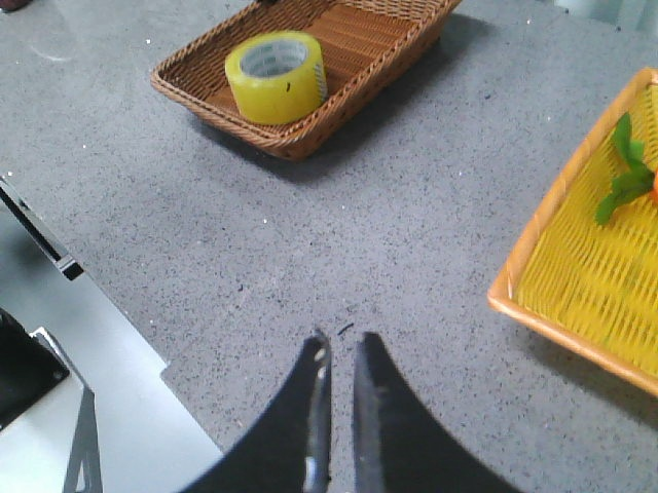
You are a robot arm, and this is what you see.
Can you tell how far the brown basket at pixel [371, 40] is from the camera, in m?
Looks like 0.659 metres.
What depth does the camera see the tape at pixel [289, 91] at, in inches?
Looks like 21.4 inches.
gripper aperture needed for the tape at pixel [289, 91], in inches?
Close to 4.1 inches.
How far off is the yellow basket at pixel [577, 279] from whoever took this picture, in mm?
386 millimetres from the camera.
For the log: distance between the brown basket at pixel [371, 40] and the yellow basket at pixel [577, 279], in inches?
The distance is about 16.5 inches.
